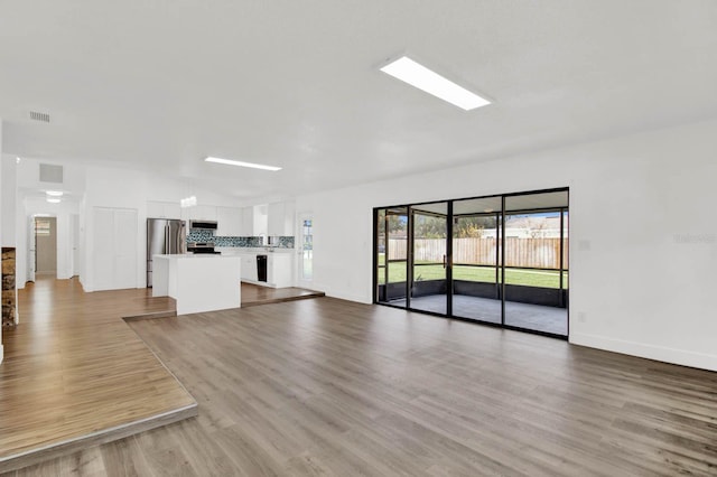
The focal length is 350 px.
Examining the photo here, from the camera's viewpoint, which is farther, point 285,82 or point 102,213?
point 102,213

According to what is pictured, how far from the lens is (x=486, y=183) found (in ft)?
18.4

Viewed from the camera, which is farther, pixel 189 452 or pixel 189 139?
pixel 189 139

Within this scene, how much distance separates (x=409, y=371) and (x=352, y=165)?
3479 mm

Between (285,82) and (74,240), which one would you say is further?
(74,240)

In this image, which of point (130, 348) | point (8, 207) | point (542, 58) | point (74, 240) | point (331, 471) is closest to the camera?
point (331, 471)

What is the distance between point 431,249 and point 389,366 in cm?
352

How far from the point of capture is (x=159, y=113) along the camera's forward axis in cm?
358

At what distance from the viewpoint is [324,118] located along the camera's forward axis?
3695 mm

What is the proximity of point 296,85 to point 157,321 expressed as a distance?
15.5 ft

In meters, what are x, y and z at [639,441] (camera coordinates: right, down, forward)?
(1.91, 1.38, 2.38)

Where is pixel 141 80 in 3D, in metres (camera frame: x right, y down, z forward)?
(-1.75, -1.28, 2.83)

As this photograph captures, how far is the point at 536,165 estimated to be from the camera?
504cm

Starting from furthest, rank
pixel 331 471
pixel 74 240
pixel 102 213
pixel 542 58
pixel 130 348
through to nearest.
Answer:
pixel 74 240, pixel 102 213, pixel 130 348, pixel 542 58, pixel 331 471

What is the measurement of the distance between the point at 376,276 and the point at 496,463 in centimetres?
536

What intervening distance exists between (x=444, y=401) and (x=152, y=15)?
3.40 metres

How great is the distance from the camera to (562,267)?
7.06 metres

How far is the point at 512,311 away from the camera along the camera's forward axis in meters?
6.63

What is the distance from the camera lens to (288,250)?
9.91 metres

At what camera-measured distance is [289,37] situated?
88.0 inches

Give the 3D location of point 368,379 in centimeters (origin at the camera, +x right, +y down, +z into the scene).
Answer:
(9, 138, 344)

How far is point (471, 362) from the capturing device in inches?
154

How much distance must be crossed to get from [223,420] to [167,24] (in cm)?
270
